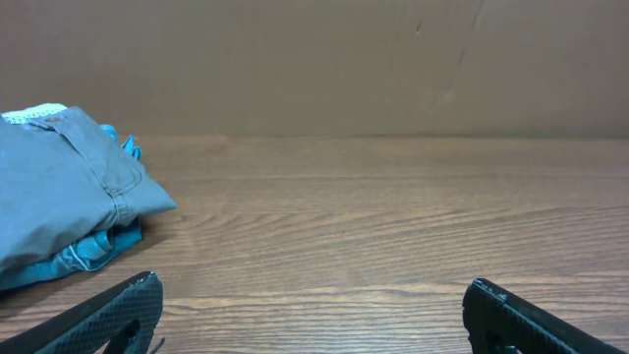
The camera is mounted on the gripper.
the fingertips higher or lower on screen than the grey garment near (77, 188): Lower.
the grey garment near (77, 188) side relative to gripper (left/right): Left.
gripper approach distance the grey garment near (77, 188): 18.2 cm.
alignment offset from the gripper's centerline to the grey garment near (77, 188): 21.6 cm to the left and 6.2 cm down.
